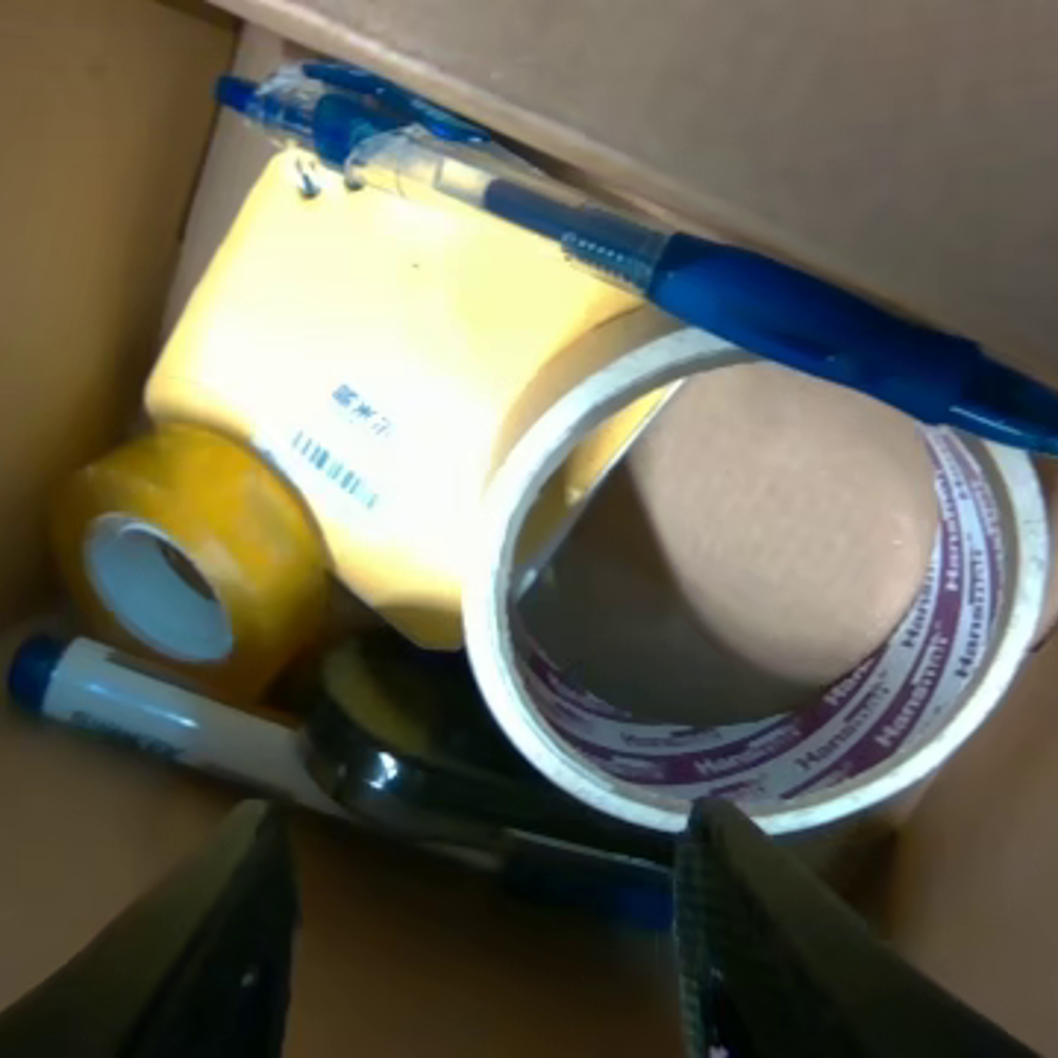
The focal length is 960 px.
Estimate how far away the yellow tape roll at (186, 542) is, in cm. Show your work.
Real size ≈ 5.3 cm
Edges: (94, 462), (289, 657)
Size in the image = sqrt((289 - 94)^2 + (657 - 462)^2) = 276 px
Distance from the camera = focal length * real size / size in the image = 960 * 5.3 / 276 = 18.4 cm
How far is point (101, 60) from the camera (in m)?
0.148
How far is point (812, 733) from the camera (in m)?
0.171
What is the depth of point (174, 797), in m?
0.176
